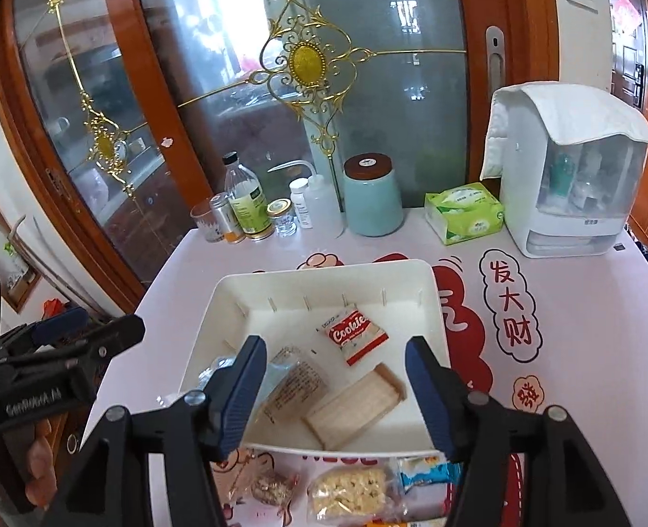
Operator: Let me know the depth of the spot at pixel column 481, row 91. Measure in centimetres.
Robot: 40.6 centimetres
